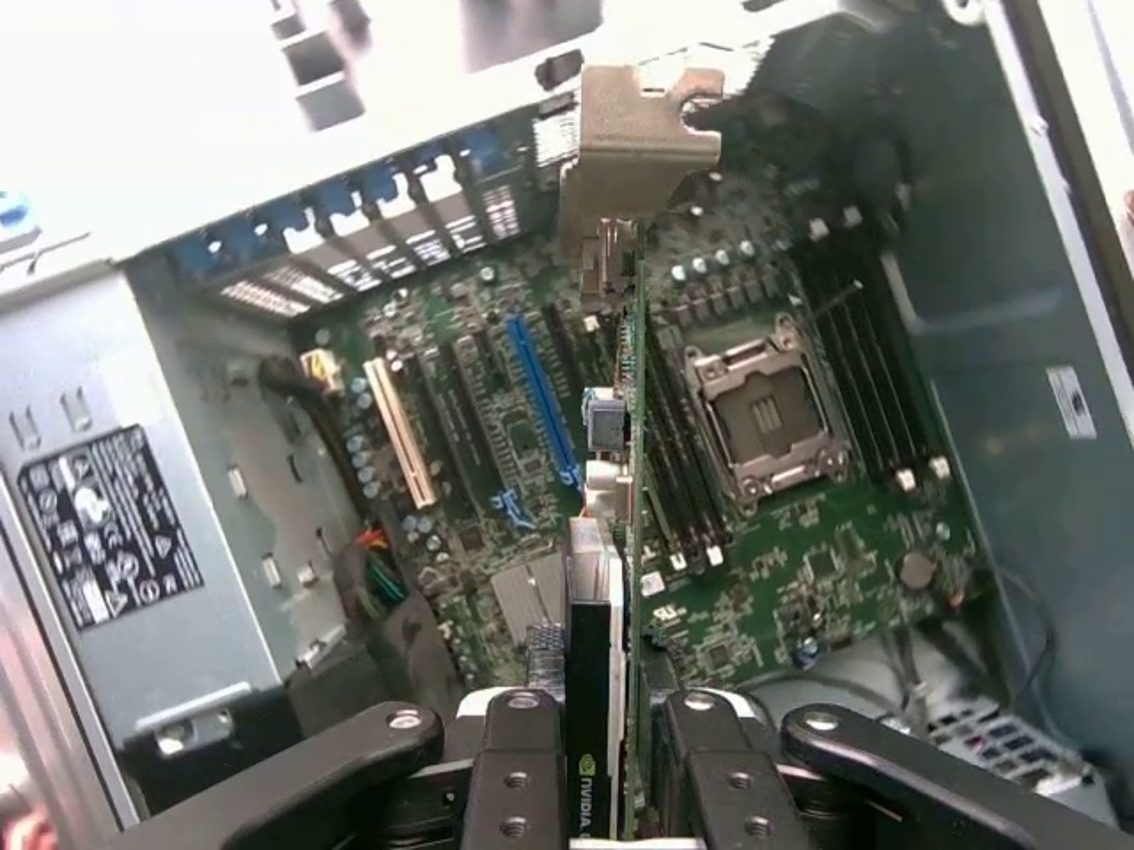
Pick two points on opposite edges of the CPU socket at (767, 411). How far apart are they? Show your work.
Real span ≈ 8.3 cm
Edges: (743, 346), (794, 484)
Apparent span = √((794 - 743)² + (484 - 346)²) = 147 px
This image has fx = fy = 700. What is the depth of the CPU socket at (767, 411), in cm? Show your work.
Distance = focal length × real span / apparent span = 700 × 8.3 / 147 = 39.5 cm
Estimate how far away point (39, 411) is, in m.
0.25
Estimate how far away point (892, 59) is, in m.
0.30
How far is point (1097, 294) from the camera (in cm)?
24.9
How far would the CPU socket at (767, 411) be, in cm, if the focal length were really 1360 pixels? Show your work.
Distance = focal length × real span / apparent span = 1360 × 8.3 / 147 = 76.8 cm
